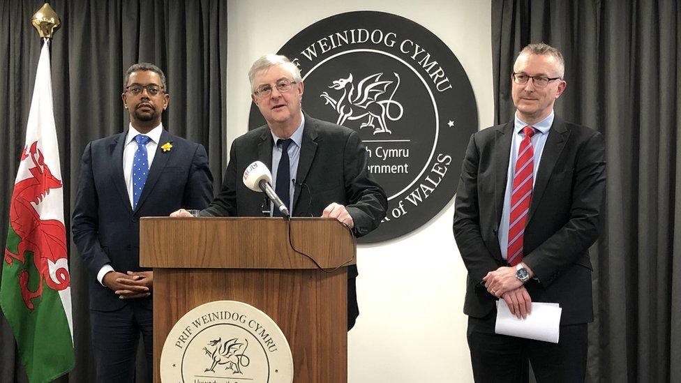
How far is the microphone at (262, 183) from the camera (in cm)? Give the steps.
Opposite edges: (242, 176), (290, 214)
Physical size parallel to the image plane ≈ 15.9 cm
Apparent size = √((290 − 242)² + (214 − 176)²) = 61 px
Focal length ≈ 710 px
Distance = focal length × physical size ÷ apparent size = 710 × 15.9 ÷ 61 = 185.1 cm
